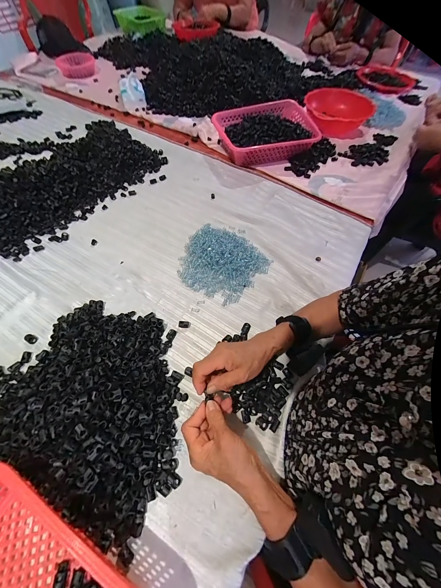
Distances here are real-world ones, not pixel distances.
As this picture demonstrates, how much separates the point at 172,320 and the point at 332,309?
300mm

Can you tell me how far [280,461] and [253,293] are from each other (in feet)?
0.97

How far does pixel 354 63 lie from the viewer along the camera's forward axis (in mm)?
1203

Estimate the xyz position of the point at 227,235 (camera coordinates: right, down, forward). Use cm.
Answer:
(1.7, -14.1, 54.9)

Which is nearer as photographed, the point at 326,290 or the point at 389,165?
the point at 326,290

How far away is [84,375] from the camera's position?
0.35 m

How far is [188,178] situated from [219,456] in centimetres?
68.5

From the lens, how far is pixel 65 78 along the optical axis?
972 millimetres

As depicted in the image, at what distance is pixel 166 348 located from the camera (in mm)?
422

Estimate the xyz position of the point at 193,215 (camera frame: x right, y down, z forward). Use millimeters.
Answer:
(-72, -211, 610)

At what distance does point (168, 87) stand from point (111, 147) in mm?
463

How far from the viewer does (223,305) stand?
0.48m

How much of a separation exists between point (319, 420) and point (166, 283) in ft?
1.21

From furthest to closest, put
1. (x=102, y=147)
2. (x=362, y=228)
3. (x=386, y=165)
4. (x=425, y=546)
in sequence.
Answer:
(x=386, y=165), (x=102, y=147), (x=362, y=228), (x=425, y=546)

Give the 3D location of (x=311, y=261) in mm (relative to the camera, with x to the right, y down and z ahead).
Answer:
(220, -79, 549)

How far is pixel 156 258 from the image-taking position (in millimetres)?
529

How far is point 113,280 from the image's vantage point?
49.3 centimetres

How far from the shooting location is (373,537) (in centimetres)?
18.5

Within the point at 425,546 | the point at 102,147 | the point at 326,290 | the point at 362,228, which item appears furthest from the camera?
the point at 102,147

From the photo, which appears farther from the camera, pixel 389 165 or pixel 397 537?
pixel 389 165

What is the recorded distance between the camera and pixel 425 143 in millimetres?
804

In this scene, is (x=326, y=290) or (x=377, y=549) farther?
(x=326, y=290)

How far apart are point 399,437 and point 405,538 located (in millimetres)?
67
